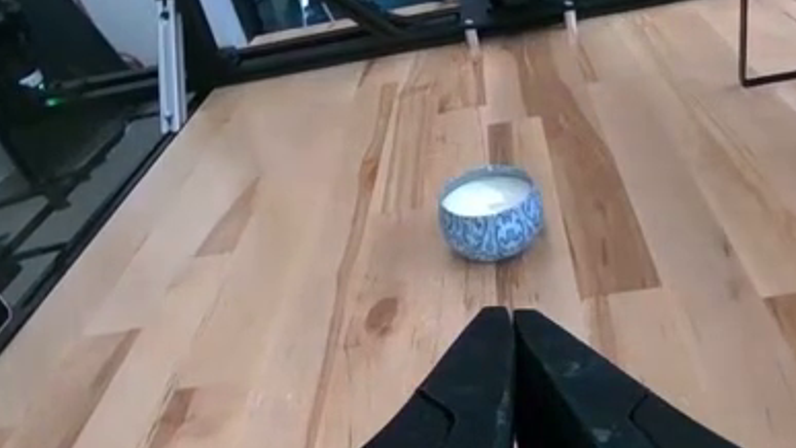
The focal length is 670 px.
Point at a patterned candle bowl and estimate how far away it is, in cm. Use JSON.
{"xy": [492, 208], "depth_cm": 40.0}
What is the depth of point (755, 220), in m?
0.383
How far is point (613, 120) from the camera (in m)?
0.517
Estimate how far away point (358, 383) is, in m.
0.338
